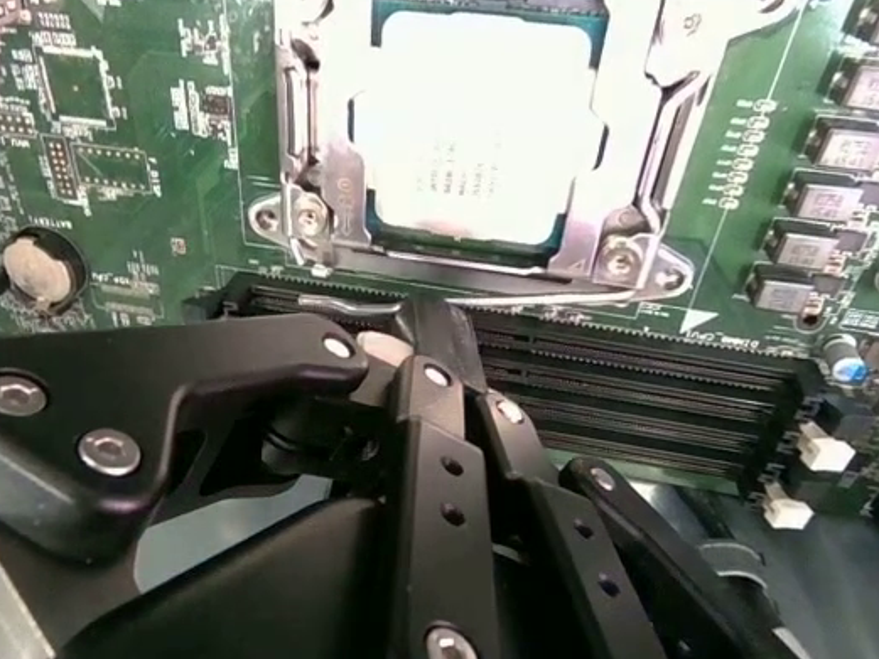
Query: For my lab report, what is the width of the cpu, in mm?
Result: About 48 mm.
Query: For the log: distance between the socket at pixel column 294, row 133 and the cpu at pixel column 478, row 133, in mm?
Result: About 40 mm.
